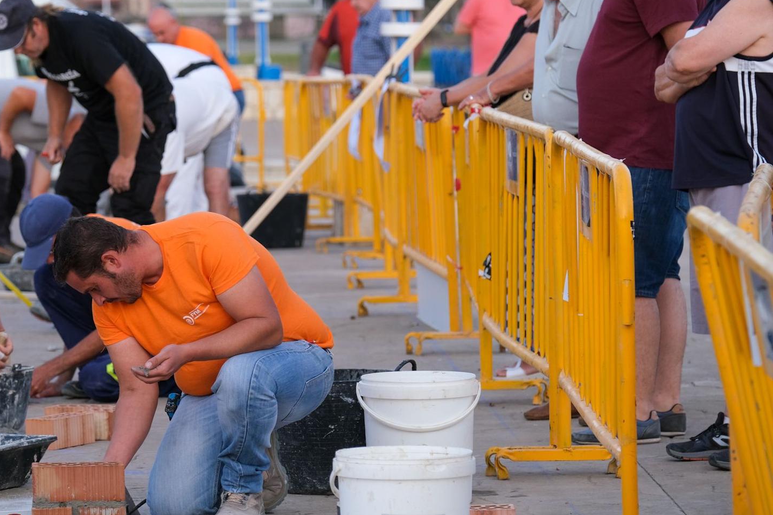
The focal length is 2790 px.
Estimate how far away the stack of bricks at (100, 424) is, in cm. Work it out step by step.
Endpoints: (44, 411), (114, 412)
Physical size ≈ 28.2 cm
Apparent size = √((114 - 44)² + (412 - 411)²) = 70 px
Depth = focal length · physical size / apparent size = 2790 · 28.2 / 70 = 1124.0 cm
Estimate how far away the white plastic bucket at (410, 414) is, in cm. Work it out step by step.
Endpoints: (356, 392), (480, 396)
Physical size ≈ 38.7 cm
Apparent size = √((480 - 356)² + (396 - 392)²) = 124 px
Depth = focal length · physical size / apparent size = 2790 · 38.7 / 124 = 870.8 cm
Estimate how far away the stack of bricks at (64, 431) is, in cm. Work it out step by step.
Endpoints: (25, 432), (94, 426)
Physical size ≈ 27.0 cm
Apparent size = √((94 - 25)² + (432 - 426)²) = 69 px
Depth = focal length · physical size / apparent size = 2790 · 27.0 / 69 = 1091.7 cm
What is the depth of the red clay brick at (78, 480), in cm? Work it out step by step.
Endpoints: (32, 482), (124, 480)
Physical size ≈ 27.2 cm
Apparent size = √((124 - 32)² + (482 - 480)²) = 92 px
Depth = focal length · physical size / apparent size = 2790 · 27.2 / 92 = 824.9 cm
